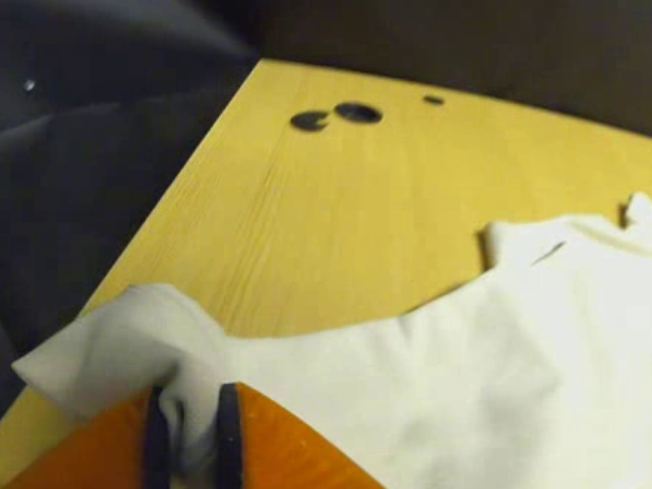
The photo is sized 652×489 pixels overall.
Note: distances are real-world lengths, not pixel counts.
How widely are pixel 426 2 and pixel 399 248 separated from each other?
0.36 metres

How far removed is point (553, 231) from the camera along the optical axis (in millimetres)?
343

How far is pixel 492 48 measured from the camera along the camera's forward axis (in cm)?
52.2

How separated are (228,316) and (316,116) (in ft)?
0.96

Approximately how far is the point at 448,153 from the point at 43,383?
16.04 inches

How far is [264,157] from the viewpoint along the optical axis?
1.280 ft

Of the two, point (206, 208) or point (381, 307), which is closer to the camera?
point (381, 307)

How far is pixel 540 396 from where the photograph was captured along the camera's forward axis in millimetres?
223

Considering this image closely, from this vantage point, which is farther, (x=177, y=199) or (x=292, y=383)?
(x=177, y=199)

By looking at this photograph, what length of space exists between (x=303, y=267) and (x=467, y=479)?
0.567 ft

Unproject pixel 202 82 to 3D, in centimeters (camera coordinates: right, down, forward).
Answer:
(-15.4, -23.7, 56.2)

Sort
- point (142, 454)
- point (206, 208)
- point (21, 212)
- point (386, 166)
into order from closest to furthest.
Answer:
1. point (142, 454)
2. point (206, 208)
3. point (386, 166)
4. point (21, 212)

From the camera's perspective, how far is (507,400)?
224 mm

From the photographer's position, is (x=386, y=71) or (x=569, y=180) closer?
(x=569, y=180)

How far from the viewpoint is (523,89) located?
56.8 cm

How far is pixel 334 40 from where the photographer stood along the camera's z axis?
1.783 feet

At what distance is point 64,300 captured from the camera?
604mm

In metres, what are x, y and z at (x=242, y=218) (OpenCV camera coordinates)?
(-0.057, -0.020, 0.323)

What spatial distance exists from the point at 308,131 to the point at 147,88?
0.798ft

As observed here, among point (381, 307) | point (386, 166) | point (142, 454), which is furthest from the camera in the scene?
point (386, 166)

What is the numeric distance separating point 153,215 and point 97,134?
11.57 inches

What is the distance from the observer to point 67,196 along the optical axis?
0.53 meters

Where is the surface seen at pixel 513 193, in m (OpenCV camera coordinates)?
(0.173, -0.046, 0.407)
